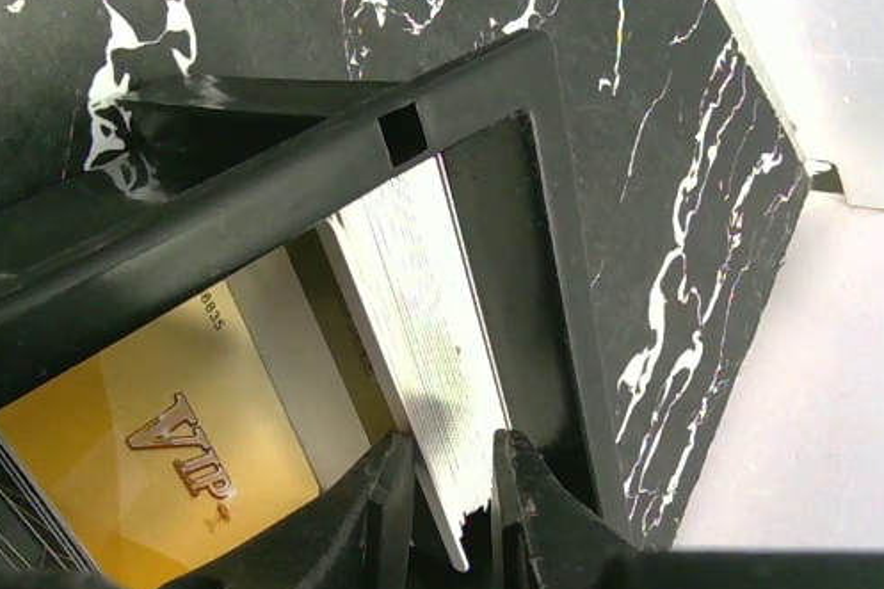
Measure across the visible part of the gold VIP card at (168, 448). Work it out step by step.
Physical size ≈ 4.7 cm
Endpoints: (58, 513), (273, 387)
Size in pixels = √((273 − 58)² + (513 − 387)²) = 249 px
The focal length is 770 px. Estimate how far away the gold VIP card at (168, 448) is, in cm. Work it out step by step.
Depth = focal length × physical size / size in pixels = 770 × 4.7 / 249 = 14.5 cm
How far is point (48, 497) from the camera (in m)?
0.141
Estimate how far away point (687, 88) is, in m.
0.301
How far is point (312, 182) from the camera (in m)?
0.096
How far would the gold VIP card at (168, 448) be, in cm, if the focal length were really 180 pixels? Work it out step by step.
Depth = focal length × physical size / size in pixels = 180 × 4.7 / 249 = 3.4 cm
